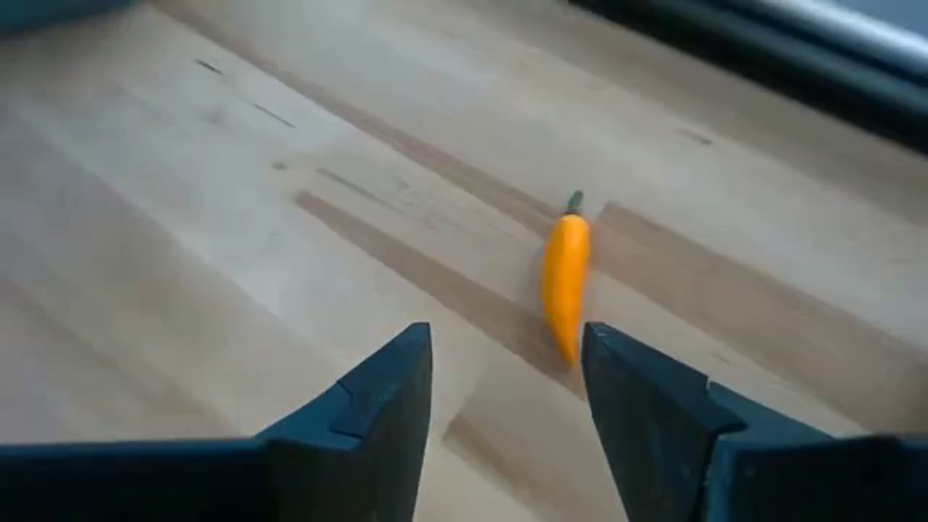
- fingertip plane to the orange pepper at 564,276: 0.061 meters
